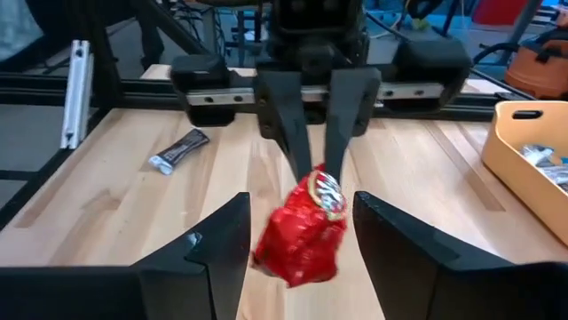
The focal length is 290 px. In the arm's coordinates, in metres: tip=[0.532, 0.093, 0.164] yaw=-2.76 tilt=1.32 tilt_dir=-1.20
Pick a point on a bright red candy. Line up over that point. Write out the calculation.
Bright red candy: pixel (303, 235)
Where the gripper would land: (311, 207)
Offset right in the image ≈ -0.004 m
Offset up in the image ≈ -0.017 m
Image right, in the arm's axes = (cos(yaw), sin(yaw)) = (cos(-2.76), sin(-2.76)) = (-0.928, -0.372)
Image up, in the arm's axes = (-sin(yaw), cos(yaw)) = (0.372, -0.928)
Move = offset right × image right + offset up × image up = -0.004 × (-0.928, -0.372) + (-0.017) × (0.372, -0.928) = (-0.003, 0.017) m
Target = tip + move = (0.532, 0.093) + (-0.003, 0.017) = (0.529, 0.110) m
Distance to move = √((-0.003)² + 0.017²) = 0.017 m
Already lined up (within 0.02 m)? 0.017 < 0.02, so yes
